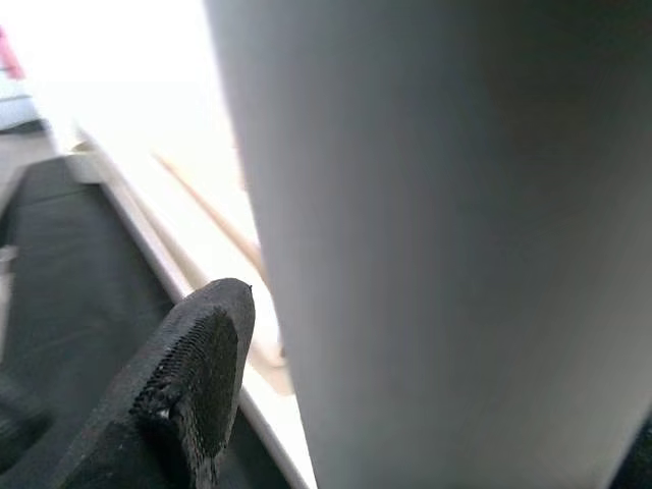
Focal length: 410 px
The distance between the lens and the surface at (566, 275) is 2.1 inches.
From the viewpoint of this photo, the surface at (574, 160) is 1.8 inches away.
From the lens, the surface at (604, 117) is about 1.7 inches away.
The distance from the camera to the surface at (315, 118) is 1.9 inches.
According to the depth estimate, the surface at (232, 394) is 3.1 inches from the camera.
